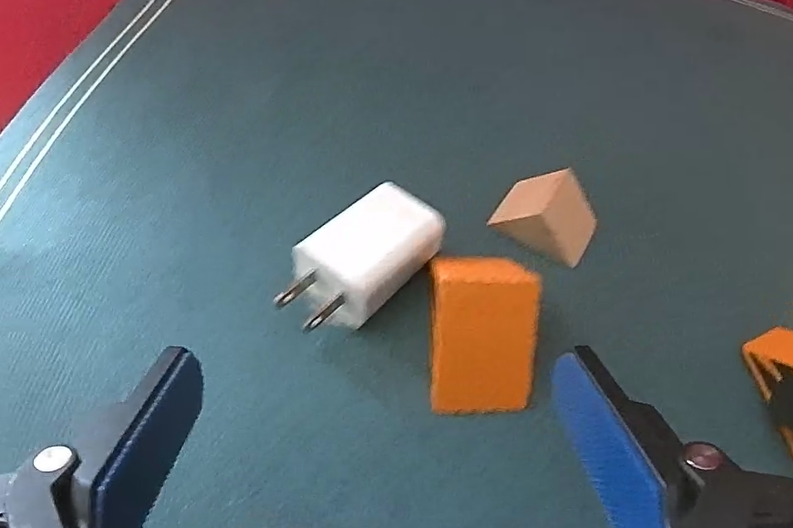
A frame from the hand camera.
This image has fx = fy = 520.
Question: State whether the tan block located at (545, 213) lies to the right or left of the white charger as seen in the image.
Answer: right

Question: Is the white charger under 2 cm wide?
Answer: no

